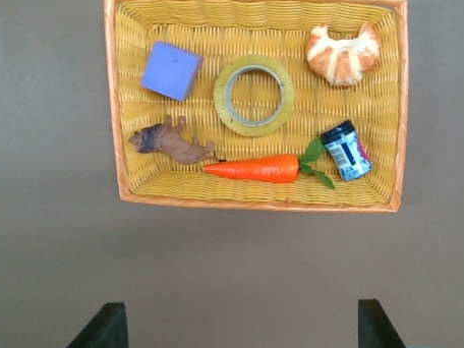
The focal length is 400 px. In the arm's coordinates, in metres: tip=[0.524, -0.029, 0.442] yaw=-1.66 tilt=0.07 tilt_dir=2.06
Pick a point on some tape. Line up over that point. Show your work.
Tape: pixel (245, 126)
Spot straight below the gripper: (276, 160)
Error right in the image ≈ -0.042 m
Error up in the image ≈ 0.050 m
Image right, in the arm's axes = (cos(yaw), sin(yaw)) = (cos(-1.66), sin(-1.66)) = (-0.089, -0.996)
Image up, in the arm's axes = (-sin(yaw), cos(yaw)) = (0.996, -0.089)
Move = error right × image right + error up × image up = -0.042 × (-0.089, -0.996) + 0.050 × (0.996, -0.089) = (0.054, 0.037) m
Target = tip + move = (0.524, -0.029) + (0.054, 0.037) = (0.578, 0.008) m
Length of the move = √(0.054² + 0.037²) = 0.065 m
Already lined up (within 0.02 m)? 0.065 ≥ 0.02, so no
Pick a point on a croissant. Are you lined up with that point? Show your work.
Croissant: pixel (341, 60)
Spot straight below the gripper: (276, 160)
Error right in the image ≈ 0.090 m
Error up in the image ≈ 0.138 m
Image right, in the arm's axes = (cos(yaw), sin(yaw)) = (cos(-1.66), sin(-1.66)) = (-0.089, -0.996)
Image up, in the arm's axes = (-sin(yaw), cos(yaw)) = (0.996, -0.089)
Move = error right × image right + error up × image up = 0.090 × (-0.089, -0.996) + 0.138 × (0.996, -0.089) = (0.129, -0.102) m
Target = tip + move = (0.524, -0.029) + (0.129, -0.102) = (0.653, -0.131) m
Length of the move = √(0.129² + (-0.102)²) = 0.164 m
Lined up (within 0.02 m)? 0.164 ≥ 0.02, so no
